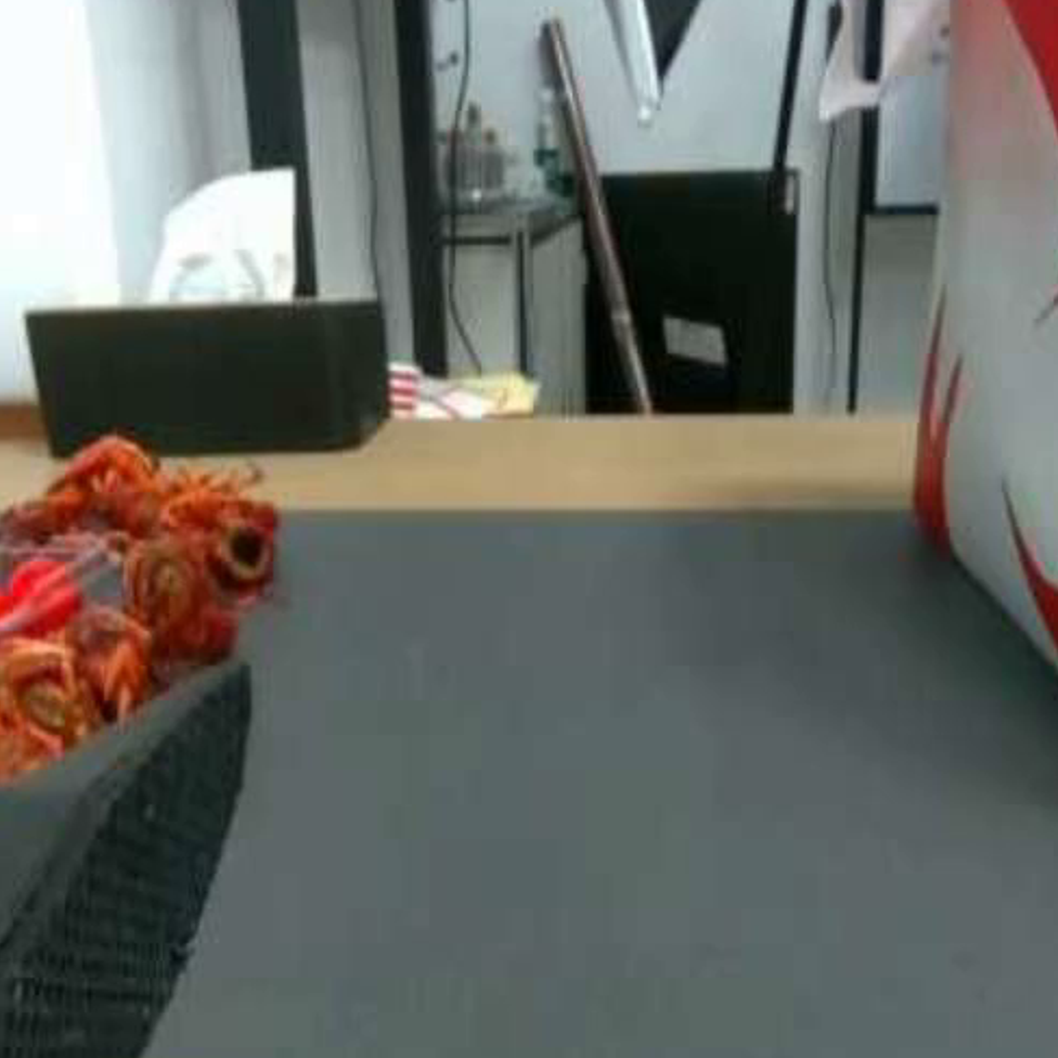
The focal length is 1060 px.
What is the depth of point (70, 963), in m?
0.084
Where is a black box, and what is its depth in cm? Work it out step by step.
Pixel: (228, 373)
Edges: (37, 382), (386, 373)
Span in pixels = sqrt((386 - 37)^2 + (382 - 373)^2) = 349 px
True span: about 24.3 cm
Distance from the camera = focal length * true span / span in pixels = 1060 * 24.3 / 349 = 73.8 cm
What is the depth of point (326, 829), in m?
0.331
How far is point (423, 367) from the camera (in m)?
1.490
